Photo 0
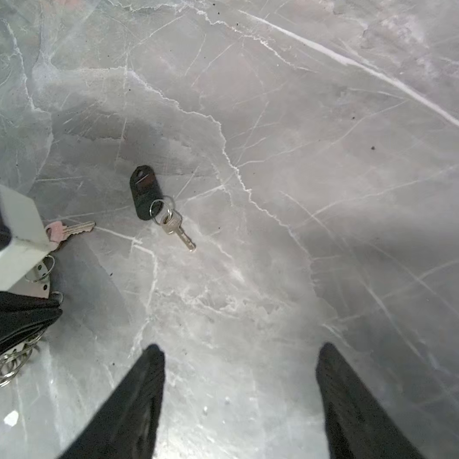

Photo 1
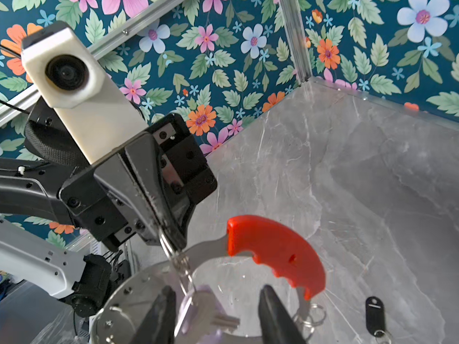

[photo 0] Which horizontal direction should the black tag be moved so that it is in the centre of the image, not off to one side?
right
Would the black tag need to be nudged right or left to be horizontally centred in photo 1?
left
